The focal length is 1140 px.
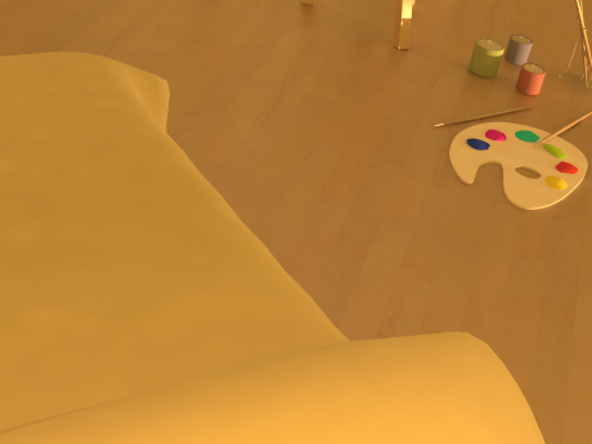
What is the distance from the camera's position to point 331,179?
7.43 ft

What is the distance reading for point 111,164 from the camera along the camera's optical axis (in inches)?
53.6

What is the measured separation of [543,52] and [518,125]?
1.62 feet

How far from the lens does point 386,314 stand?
75.6 inches

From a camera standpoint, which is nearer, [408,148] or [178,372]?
[178,372]

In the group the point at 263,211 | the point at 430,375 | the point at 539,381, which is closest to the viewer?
the point at 430,375

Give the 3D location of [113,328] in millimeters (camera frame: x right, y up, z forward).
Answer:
(-173, -103, 1111)

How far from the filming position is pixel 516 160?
246 cm

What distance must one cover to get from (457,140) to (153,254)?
54.1 inches

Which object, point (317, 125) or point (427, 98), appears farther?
point (427, 98)

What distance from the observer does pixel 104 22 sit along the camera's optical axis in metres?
2.68

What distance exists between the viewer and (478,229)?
86.6 inches

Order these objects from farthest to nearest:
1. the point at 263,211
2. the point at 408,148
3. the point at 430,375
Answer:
the point at 408,148 > the point at 263,211 > the point at 430,375

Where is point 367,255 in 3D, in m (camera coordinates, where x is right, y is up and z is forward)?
(0.13, -0.06, 2.06)

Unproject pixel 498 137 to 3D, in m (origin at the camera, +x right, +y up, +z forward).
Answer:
(0.45, 0.19, 2.52)

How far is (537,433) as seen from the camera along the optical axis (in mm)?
1103

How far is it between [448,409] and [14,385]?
1.27 ft

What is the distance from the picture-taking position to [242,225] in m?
1.32

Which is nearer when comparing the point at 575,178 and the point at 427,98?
the point at 575,178

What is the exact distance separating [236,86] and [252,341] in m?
1.46

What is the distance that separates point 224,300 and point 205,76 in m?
1.43

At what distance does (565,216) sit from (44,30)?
121 cm

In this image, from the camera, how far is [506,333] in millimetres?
1929
